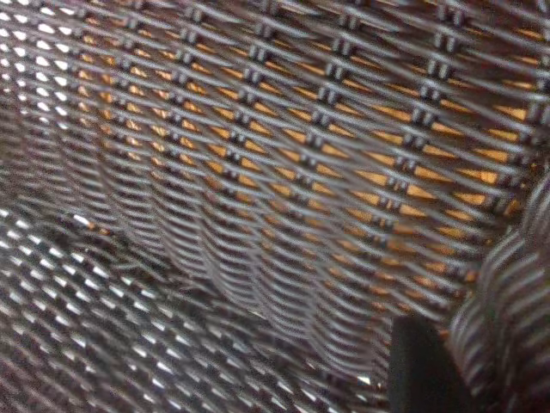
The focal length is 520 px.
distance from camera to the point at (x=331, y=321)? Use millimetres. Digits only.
192
